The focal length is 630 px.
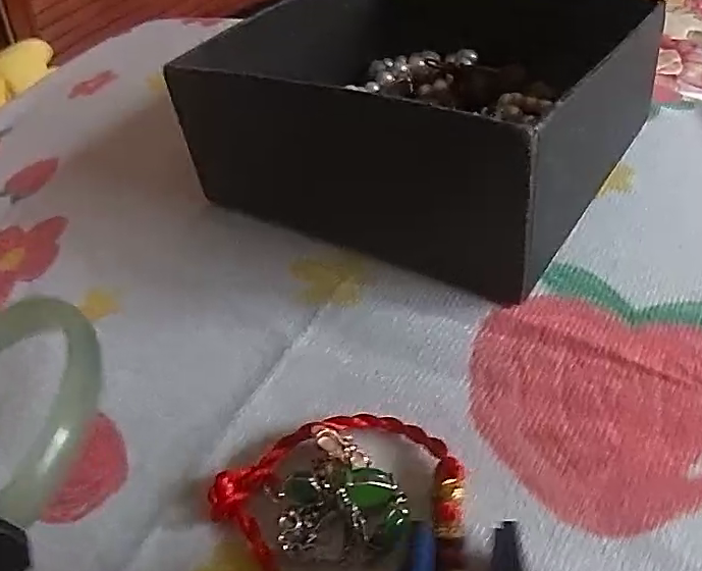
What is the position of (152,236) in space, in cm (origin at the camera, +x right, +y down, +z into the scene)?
(-7.3, -2.0, 22.2)

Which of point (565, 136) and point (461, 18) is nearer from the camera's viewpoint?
point (565, 136)

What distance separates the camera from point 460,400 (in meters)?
0.149

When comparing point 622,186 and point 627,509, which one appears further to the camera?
point 622,186

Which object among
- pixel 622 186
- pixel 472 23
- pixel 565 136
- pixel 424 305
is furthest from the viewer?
pixel 472 23

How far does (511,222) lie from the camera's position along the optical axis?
0.488 ft

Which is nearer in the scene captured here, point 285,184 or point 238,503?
point 238,503

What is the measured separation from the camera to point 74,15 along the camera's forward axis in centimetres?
84.2

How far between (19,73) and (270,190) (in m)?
0.520

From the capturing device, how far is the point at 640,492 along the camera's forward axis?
0.402 feet

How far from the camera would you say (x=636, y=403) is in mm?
140

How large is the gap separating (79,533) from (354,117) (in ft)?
0.409

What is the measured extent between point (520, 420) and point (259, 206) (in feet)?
0.375

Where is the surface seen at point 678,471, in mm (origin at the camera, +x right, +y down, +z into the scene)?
(74, 41, 124)

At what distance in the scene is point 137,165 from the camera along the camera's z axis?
26.4 cm

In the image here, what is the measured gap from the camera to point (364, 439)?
145mm

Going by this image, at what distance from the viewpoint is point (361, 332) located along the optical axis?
0.560 feet

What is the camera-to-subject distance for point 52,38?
0.823m

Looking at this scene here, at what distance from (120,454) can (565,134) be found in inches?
5.48

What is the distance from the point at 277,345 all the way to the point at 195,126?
0.082 m

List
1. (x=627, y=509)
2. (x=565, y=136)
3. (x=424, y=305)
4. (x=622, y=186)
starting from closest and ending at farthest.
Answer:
1. (x=627, y=509)
2. (x=565, y=136)
3. (x=424, y=305)
4. (x=622, y=186)

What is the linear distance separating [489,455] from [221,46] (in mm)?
161

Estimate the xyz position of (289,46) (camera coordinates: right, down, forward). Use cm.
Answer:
(-2.6, -9.4, 23.3)
